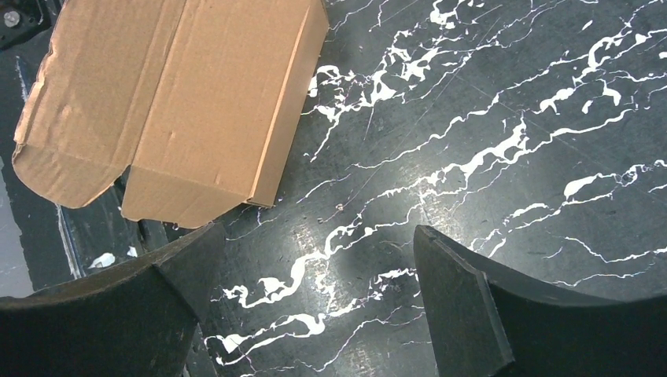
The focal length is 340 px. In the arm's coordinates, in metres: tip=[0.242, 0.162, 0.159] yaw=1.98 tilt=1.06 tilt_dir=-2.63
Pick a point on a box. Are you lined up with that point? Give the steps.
Box: at (170, 88)
Going straight down, the gripper lands at: (353, 241)
Offset right in the image ≈ -0.089 m
Offset up in the image ≈ 0.084 m
Image right, in the arm's axes = (cos(yaw), sin(yaw)) = (cos(1.98), sin(1.98)) = (-0.398, 0.917)
Image up, in the arm's axes = (-sin(yaw), cos(yaw)) = (-0.917, -0.398)
Move = offset right × image right + offset up × image up = -0.089 × (-0.398, 0.917) + 0.084 × (-0.917, -0.398) = (-0.042, -0.115) m
Target = tip + move = (0.242, 0.162) + (-0.042, -0.115) = (0.200, 0.047) m
Length of the move = √((-0.042)² + (-0.115)²) = 0.122 m
Lined up (within 0.02 m)? 0.122 ≥ 0.02, so no
